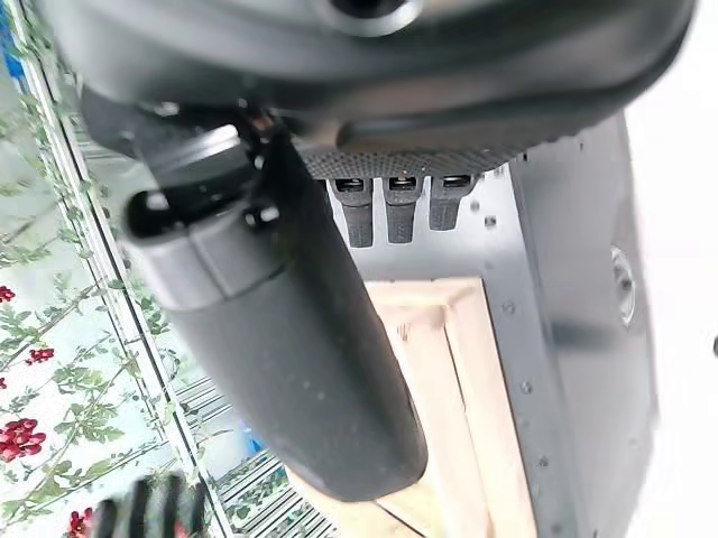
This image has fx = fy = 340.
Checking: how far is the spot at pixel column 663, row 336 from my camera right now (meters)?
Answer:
0.557
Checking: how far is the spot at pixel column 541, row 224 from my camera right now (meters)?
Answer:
0.314
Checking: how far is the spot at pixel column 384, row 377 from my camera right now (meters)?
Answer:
0.075
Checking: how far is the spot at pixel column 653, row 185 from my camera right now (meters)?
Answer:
0.512
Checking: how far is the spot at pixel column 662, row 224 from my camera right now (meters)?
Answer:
0.518
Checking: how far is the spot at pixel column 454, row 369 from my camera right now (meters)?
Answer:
0.314
